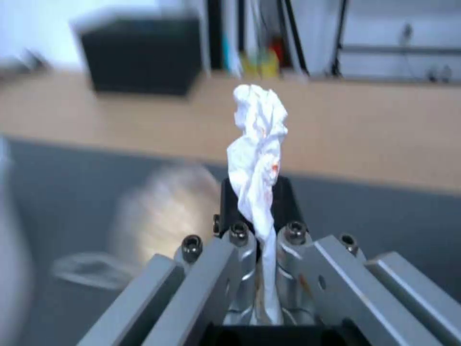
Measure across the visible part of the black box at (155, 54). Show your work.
Actual size ≈ 20.5 cm
Endpoints: (86, 55), (200, 54)
Size in the image = √((200 - 86)² + (55 - 54)²) = 114 px
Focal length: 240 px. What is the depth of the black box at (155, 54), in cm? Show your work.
Distance = focal length × actual size / size in the image = 240 × 20.5 / 114 = 43.2 cm
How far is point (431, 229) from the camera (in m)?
0.218
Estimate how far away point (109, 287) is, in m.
0.180
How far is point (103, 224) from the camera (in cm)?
22.5
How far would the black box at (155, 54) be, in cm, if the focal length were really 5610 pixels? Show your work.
Distance = focal length × actual size / size in the image = 5610 × 20.5 / 114 = 1008.8 cm
